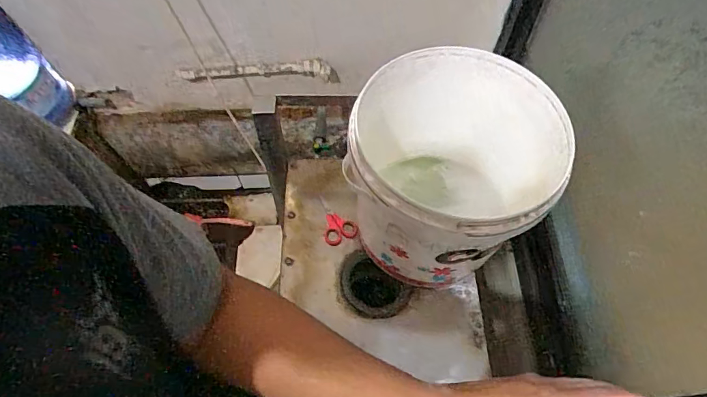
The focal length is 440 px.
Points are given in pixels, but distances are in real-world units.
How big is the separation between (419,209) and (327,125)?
83.3 cm

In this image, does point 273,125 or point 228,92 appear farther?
point 273,125

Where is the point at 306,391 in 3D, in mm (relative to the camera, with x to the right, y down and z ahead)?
(-39, 163, 370)

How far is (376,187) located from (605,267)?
0.458 m

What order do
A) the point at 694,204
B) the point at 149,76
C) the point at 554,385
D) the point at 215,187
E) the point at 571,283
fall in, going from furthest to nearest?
the point at 215,187
the point at 149,76
the point at 571,283
the point at 694,204
the point at 554,385

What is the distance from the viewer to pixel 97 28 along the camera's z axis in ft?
3.520

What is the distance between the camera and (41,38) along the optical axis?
43.55 inches

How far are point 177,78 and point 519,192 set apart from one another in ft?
3.016

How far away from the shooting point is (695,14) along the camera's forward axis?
0.440 m

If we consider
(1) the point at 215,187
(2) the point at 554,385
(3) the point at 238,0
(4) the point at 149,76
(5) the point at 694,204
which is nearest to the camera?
(2) the point at 554,385

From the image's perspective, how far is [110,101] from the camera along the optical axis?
4.141ft

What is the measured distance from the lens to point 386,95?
776 mm

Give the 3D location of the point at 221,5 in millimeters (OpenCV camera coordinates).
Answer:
(-311, -455, 1033)

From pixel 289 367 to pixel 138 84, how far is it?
109.7 centimetres

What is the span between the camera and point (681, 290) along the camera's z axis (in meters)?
0.680

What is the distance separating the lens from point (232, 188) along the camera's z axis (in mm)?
1636

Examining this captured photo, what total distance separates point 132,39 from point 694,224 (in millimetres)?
1214

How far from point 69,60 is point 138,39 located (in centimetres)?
24.1

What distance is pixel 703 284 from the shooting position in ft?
2.163

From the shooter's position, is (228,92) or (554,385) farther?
(228,92)

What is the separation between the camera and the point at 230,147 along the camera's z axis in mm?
1461

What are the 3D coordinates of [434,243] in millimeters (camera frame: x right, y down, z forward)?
(114, 63, 619)
